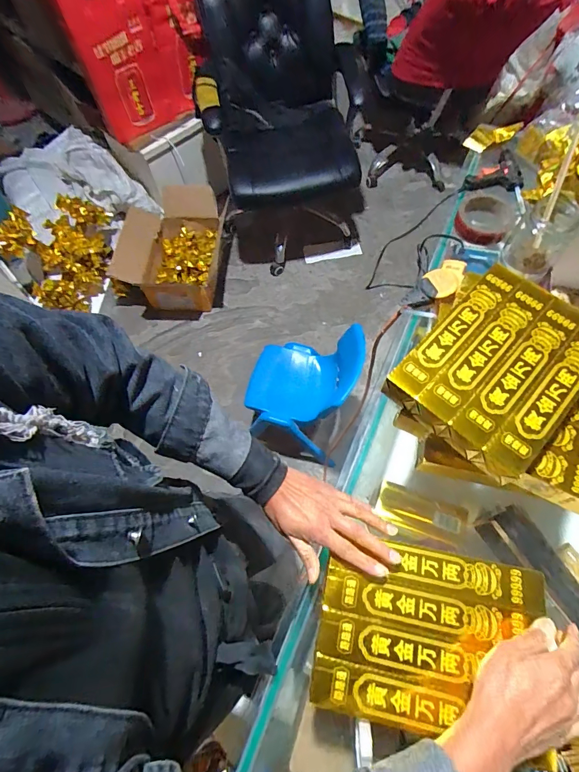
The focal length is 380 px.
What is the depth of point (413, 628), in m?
0.397
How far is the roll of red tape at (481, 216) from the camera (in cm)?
71.0
